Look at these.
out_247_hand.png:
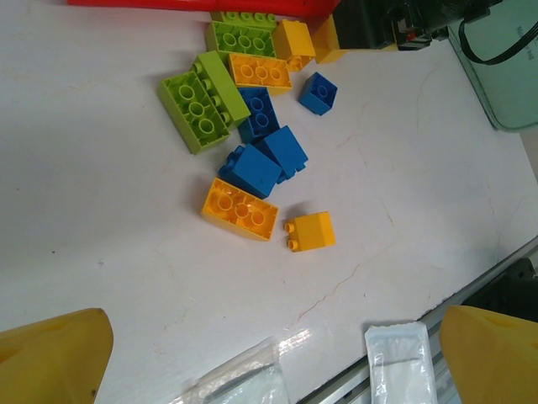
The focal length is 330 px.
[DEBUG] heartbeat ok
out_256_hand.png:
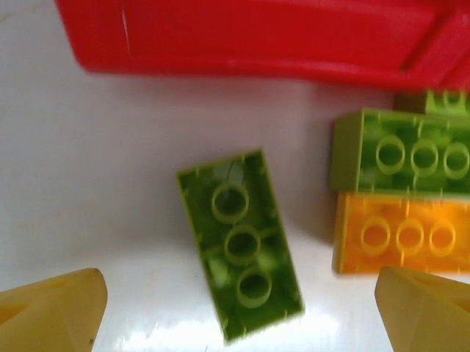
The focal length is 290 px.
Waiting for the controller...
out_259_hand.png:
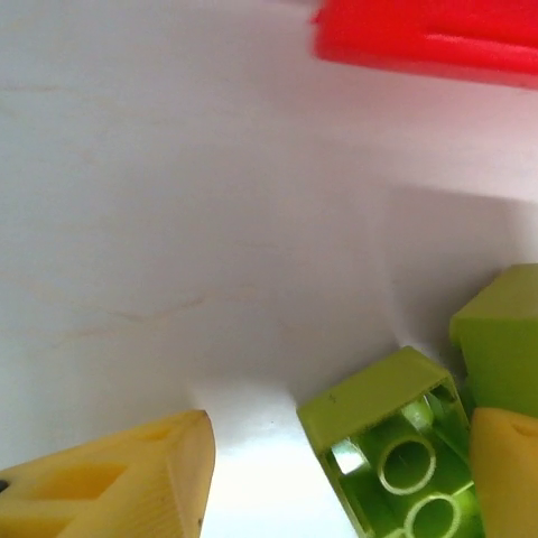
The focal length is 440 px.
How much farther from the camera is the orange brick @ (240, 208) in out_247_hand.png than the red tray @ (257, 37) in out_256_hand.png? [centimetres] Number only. 19.3
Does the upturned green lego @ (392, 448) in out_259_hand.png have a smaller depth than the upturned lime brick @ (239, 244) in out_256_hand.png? yes
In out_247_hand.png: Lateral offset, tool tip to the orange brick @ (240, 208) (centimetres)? left 2.7
